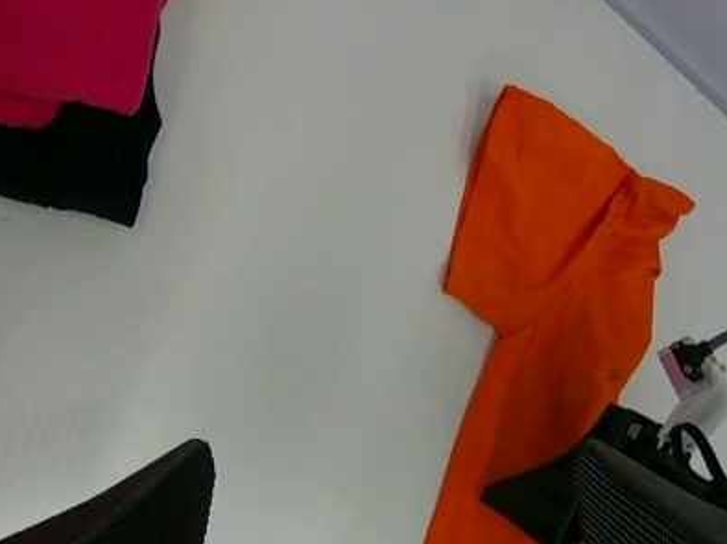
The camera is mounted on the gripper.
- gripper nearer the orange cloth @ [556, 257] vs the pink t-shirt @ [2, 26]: The pink t-shirt.
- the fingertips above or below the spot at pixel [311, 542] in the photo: Above.
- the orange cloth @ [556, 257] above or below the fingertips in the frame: Above.
